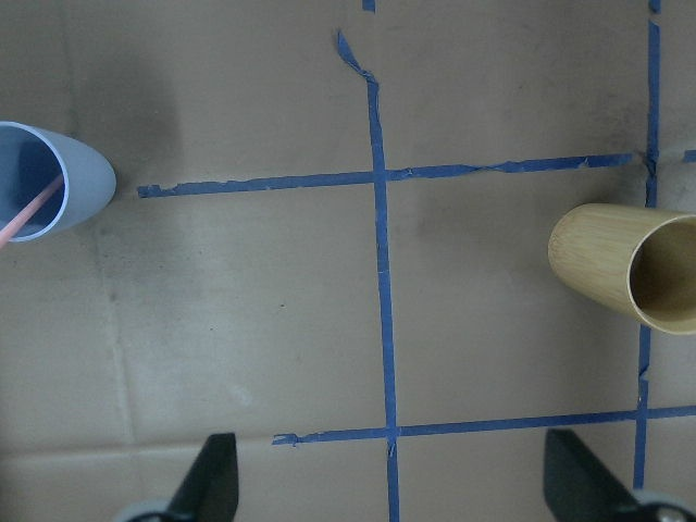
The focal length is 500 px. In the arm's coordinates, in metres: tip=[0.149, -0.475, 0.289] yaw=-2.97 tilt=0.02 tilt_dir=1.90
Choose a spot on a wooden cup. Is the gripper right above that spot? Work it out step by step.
Wooden cup: pixel (624, 256)
Going straight down, the gripper lands at: (364, 290)
Offset right in the image ≈ 0.170 m
Offset up in the image ≈ 0.040 m
Image right, in the arm's axes = (cos(yaw), sin(yaw)) = (cos(-2.97), sin(-2.97)) = (-0.985, -0.171)
Image up, in the arm's axes = (-sin(yaw), cos(yaw)) = (0.171, -0.985)
Move = offset right * image right + offset up * image up = 0.170 * (-0.985, -0.171) + 0.040 * (0.171, -0.985) = (-0.161, -0.068) m
Goal = tip + move = (0.149, -0.475) + (-0.161, -0.068) = (-0.012, -0.543) m
Length of the move = sqrt((-0.161)^2 + (-0.068)^2) = 0.175 m
Lined up (within 0.02 m)? 0.175 >= 0.02, so no
